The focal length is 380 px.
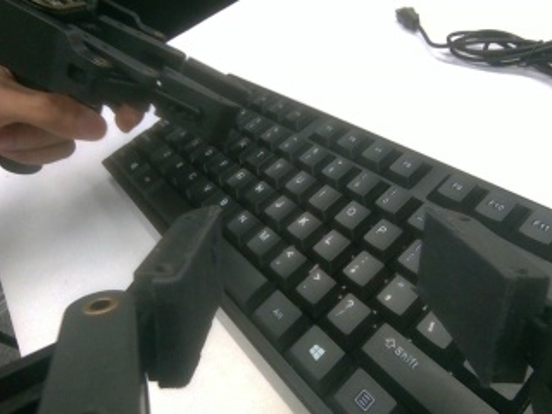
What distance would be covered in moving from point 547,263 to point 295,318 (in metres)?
0.100

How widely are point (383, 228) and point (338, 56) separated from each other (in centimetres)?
21.6

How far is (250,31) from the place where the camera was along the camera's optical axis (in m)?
0.416

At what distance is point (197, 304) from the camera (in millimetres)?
78

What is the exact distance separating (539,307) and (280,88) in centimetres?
28.2

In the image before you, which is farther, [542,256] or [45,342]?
[45,342]

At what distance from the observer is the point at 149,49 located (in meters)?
0.217

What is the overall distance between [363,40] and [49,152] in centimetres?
27.0

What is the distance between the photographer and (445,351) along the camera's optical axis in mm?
129

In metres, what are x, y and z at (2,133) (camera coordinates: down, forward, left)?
(-0.043, 0.222, 0.159)

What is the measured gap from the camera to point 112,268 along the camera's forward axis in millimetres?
230

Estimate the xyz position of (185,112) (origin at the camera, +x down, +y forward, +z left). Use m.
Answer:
(-0.048, 0.194, 0.046)

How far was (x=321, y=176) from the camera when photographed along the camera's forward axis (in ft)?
0.672

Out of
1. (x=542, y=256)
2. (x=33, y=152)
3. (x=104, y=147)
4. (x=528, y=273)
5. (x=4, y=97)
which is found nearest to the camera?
(x=528, y=273)

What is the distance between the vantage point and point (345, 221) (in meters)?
0.177

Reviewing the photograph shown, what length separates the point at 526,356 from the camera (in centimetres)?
6.9

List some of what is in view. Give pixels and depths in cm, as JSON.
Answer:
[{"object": "bottom key rows", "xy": [316, 283], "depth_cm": 16.0}]

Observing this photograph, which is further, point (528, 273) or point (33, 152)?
point (33, 152)
